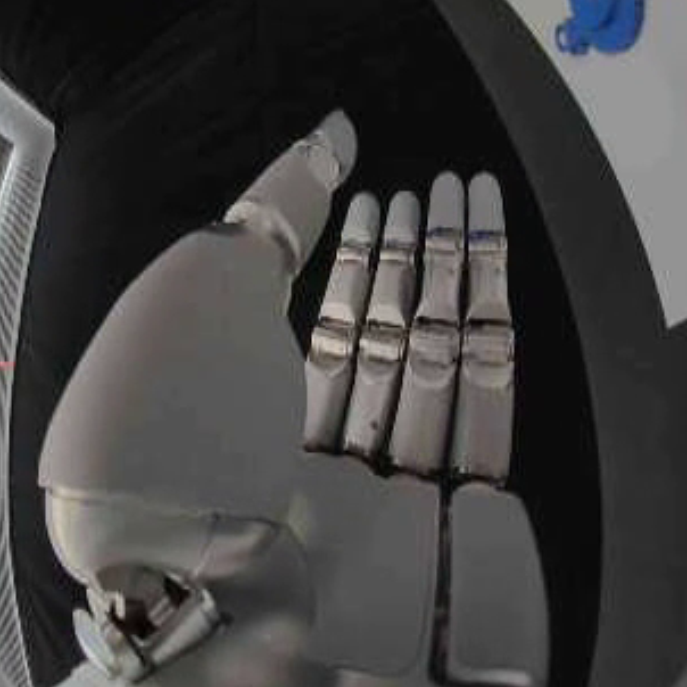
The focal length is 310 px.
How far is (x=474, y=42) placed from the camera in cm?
29.0

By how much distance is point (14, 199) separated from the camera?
2.833 ft

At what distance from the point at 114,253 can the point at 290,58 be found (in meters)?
0.728

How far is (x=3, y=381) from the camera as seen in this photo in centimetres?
82.8

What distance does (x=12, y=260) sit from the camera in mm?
882

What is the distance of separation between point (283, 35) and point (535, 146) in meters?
0.803

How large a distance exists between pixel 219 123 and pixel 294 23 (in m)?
0.343

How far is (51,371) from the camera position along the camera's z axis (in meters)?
0.806

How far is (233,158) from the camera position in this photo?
69.4cm

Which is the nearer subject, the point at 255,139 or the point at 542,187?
the point at 542,187

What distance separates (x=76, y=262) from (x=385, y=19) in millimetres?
1225

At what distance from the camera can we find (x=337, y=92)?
64.0 cm

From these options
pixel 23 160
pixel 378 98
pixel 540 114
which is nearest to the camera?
pixel 540 114

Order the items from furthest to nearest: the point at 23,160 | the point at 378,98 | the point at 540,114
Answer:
the point at 23,160 → the point at 378,98 → the point at 540,114

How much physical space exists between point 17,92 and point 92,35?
616 mm

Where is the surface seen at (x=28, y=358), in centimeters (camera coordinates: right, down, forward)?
(-130.2, 12.5, 86.3)

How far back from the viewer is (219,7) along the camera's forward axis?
79.6cm

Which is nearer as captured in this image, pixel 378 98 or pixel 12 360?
pixel 378 98

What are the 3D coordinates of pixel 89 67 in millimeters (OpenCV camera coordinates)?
(-1204, -1053, 886)

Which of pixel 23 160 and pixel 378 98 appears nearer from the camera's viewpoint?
pixel 378 98

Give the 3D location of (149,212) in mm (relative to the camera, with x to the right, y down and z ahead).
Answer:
(-569, -298, 751)

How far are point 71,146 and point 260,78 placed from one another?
114.7 centimetres

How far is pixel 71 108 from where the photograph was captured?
1030 millimetres
